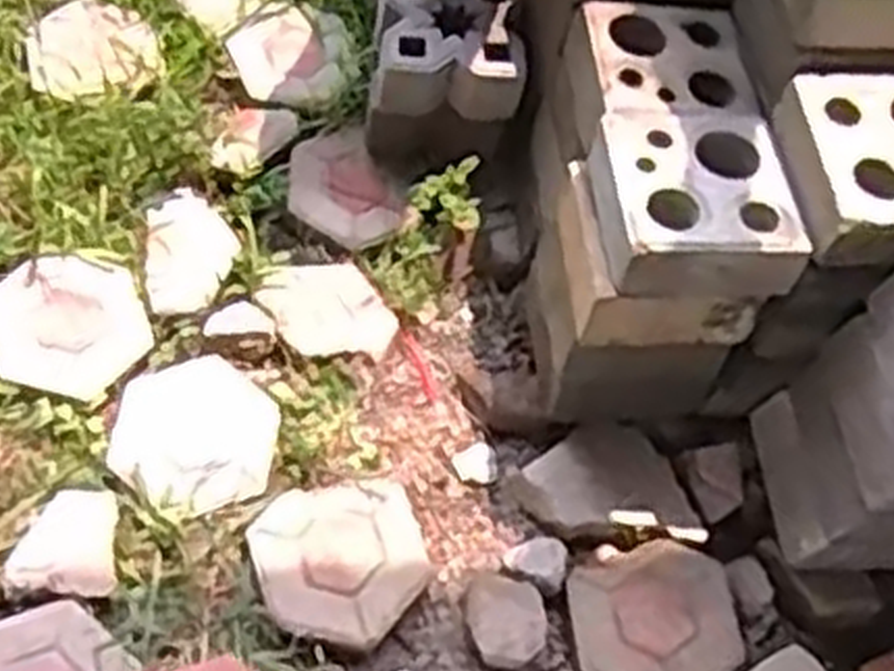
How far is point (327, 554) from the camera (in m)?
1.423
